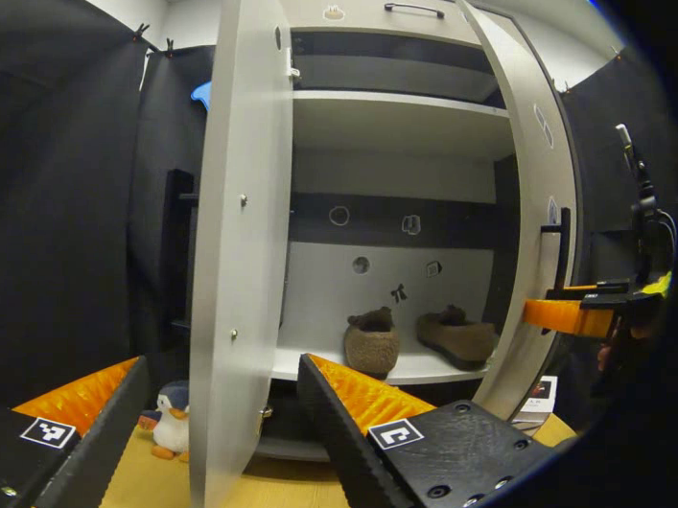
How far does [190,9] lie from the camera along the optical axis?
97.9cm

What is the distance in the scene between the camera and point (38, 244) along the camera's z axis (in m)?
0.45

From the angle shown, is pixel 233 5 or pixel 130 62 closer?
pixel 233 5

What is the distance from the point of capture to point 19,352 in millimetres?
393

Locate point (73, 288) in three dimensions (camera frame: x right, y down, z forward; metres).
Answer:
(-0.661, 0.122, 0.564)

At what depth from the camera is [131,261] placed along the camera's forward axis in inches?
29.65

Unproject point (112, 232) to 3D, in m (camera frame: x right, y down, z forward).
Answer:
(-0.625, -0.060, 0.684)

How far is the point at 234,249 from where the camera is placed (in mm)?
165

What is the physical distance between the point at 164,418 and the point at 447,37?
1.03 m

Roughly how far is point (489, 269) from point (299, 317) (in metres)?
0.47

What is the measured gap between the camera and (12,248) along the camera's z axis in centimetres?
37.9

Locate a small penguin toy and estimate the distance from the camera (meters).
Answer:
[173, 425], 0.512 meters

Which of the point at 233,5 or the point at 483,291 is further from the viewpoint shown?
the point at 483,291

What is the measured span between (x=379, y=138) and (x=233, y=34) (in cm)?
48.3

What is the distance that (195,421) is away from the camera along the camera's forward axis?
0.495 feet

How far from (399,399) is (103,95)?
0.96 metres

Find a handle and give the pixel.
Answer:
(414,6)

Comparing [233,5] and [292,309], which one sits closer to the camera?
[233,5]

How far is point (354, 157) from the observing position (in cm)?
66.1
